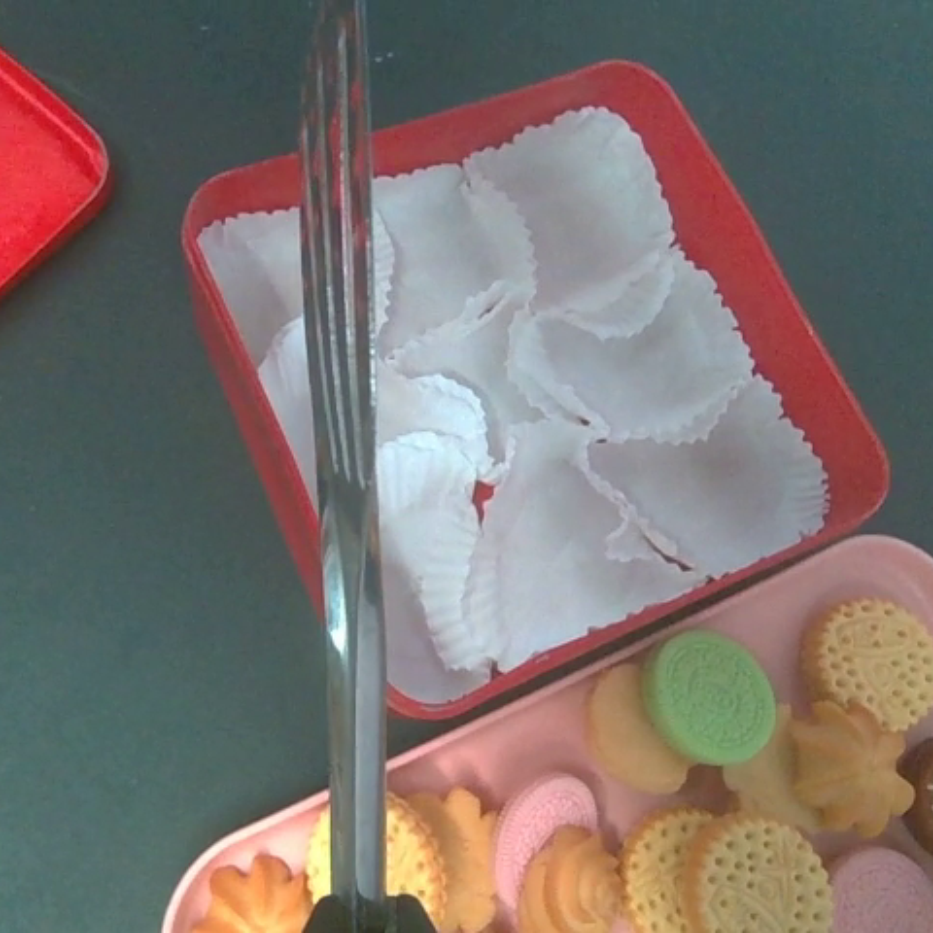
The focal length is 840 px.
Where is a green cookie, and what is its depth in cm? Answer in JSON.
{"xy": [710, 694], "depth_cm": 27.3}
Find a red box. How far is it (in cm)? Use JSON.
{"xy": [619, 86], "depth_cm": 30.9}
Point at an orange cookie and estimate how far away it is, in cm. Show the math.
Pixel: (634, 753)
Edge pixels: (600, 677), (659, 793)
Size in pixels = √((659 - 600)² + (793 - 677)²) = 130 px
True size ≈ 4.0 cm
Depth = focal length × true size / size in pixels = 840 × 4.0 / 130 = 25.8 cm
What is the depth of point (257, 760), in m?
0.276
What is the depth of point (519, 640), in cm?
28.2
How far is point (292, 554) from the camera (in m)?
0.295
